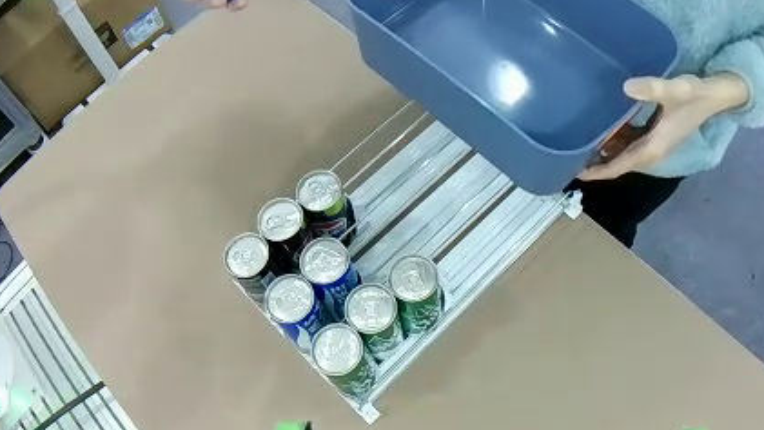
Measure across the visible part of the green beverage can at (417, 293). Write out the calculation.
True size ≈ 4.3 cm
Endpoints: (397, 299), (439, 287)
Apparent size = √((439 - 397)² + (299 - 287)²) = 44 px
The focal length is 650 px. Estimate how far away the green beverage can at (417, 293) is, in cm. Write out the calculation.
Distance = focal length · true size / apparent size = 650 · 4.3 / 44 = 63.5 cm
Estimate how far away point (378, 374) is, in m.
0.739
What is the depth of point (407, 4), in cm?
65.6
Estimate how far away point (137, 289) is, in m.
0.781
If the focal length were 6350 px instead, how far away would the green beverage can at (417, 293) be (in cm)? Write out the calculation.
Distance = focal length · true size / apparent size = 6350 · 4.3 / 44 = 620.6 cm
